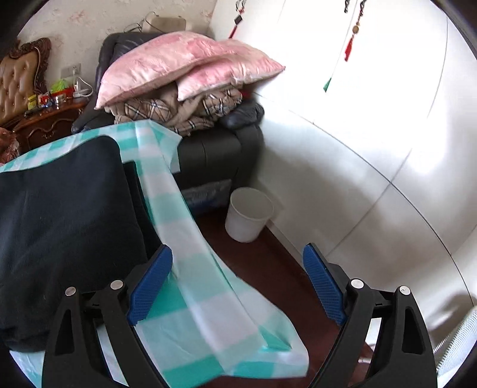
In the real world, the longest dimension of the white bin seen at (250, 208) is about 12 inches.
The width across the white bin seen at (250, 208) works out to 8 inches.
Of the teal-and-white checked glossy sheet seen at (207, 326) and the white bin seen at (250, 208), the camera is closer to the teal-and-white checked glossy sheet.
